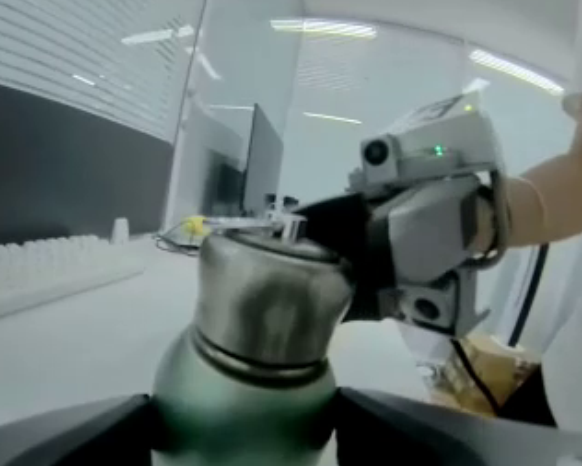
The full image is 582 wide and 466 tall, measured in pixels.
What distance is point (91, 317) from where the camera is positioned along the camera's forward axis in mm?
220

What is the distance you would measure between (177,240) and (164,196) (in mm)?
122

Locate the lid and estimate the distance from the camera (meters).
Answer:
[269,295], 0.078 meters

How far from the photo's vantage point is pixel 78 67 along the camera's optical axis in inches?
13.95

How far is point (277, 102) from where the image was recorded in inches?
62.20

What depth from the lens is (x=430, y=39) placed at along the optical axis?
1.737 m

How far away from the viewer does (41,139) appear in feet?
0.973

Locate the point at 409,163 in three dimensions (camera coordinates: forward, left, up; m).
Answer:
(0.173, -0.075, 0.044)

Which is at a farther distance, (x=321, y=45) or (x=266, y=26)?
(x=321, y=45)

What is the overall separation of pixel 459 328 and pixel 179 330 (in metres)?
0.239

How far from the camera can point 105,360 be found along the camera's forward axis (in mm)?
171

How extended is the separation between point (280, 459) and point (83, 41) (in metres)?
0.604

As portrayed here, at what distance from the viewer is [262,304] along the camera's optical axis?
0.257 feet

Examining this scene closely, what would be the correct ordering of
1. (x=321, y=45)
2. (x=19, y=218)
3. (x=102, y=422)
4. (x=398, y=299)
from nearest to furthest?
(x=102, y=422), (x=398, y=299), (x=19, y=218), (x=321, y=45)

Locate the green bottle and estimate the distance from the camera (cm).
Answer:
(236, 439), 7.5 cm

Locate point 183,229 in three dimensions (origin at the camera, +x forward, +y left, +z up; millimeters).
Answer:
(751, 306, 14)

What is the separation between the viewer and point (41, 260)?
0.259m

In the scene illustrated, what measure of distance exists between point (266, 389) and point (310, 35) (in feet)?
7.571

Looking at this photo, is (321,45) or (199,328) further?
(321,45)
